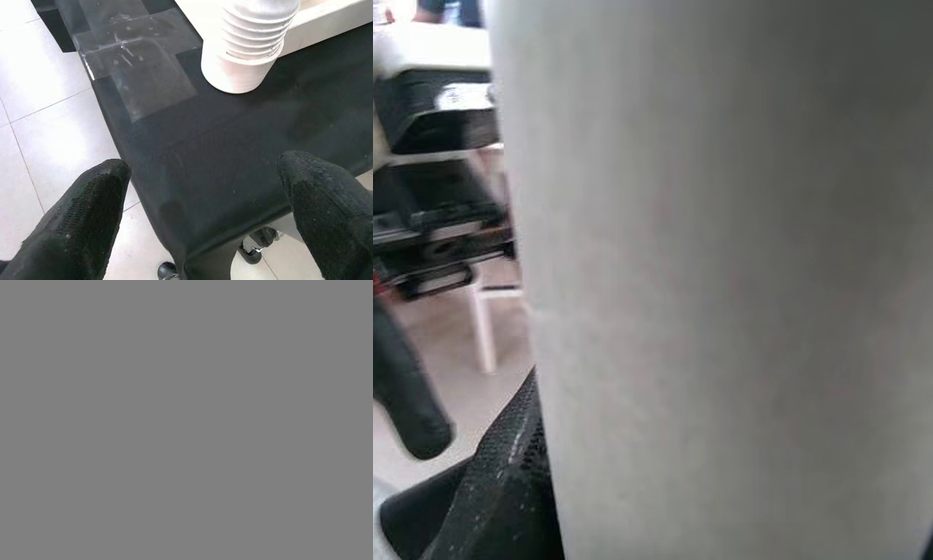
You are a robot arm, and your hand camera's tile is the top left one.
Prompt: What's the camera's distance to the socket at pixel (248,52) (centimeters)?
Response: 17.4 cm

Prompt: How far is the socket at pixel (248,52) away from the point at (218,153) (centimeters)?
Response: 8.2 cm

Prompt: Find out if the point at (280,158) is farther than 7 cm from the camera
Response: yes

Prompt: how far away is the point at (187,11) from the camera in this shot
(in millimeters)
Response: 248 mm

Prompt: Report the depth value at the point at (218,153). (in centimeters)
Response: 19.8 cm

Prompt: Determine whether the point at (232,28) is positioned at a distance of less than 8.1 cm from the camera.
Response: no

